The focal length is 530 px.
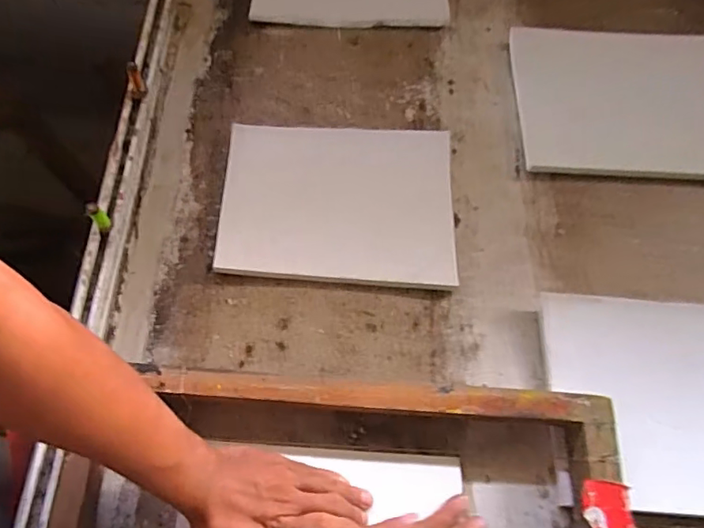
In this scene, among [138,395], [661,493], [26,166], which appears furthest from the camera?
[26,166]

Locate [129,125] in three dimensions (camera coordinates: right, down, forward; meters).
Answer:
(-0.272, -0.168, 0.623)

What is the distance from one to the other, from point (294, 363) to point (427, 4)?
51.4cm

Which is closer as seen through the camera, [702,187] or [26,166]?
[702,187]

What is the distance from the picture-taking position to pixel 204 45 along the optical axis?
0.708m

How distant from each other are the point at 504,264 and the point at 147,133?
0.451 m

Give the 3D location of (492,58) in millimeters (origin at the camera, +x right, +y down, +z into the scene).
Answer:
(183, -273, 727)

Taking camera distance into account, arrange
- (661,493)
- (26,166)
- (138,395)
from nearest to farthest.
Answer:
(138,395), (661,493), (26,166)

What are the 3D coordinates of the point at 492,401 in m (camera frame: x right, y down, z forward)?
(0.130, 0.130, 0.511)

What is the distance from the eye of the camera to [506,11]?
758 millimetres

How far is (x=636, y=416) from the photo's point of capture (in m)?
0.545

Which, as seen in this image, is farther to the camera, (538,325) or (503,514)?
(538,325)

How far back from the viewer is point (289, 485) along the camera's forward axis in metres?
0.471

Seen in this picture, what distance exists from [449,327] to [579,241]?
0.184 metres

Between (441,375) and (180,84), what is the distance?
49.3 centimetres

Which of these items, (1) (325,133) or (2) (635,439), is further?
(1) (325,133)

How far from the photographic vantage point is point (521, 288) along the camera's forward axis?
60.4 cm

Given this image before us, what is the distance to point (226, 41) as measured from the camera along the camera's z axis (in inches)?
27.97

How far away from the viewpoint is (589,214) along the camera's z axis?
0.640 meters

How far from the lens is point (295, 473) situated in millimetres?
481

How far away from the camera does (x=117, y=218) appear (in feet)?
1.889

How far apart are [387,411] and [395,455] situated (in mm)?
50

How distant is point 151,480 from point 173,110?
0.455 meters
